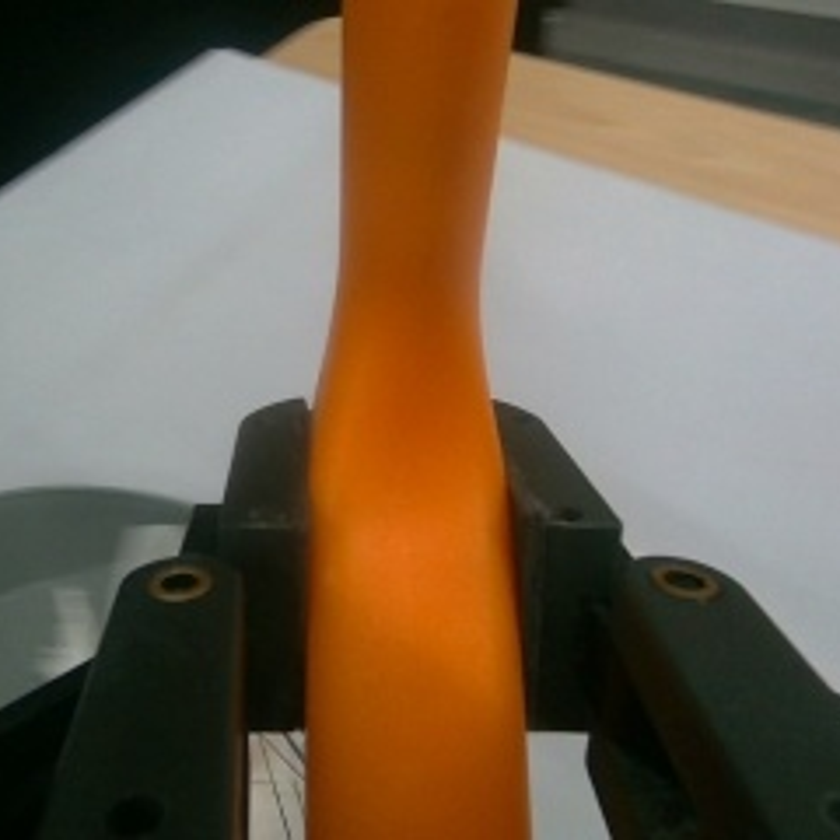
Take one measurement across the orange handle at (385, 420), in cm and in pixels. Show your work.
Actual size ≈ 2.1 cm
Endpoints: (316, 420), (491, 420)
Apparent size = 491 - 316 = 175 px
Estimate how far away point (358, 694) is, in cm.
7.1
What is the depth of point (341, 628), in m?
0.075
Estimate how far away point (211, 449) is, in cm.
27.5
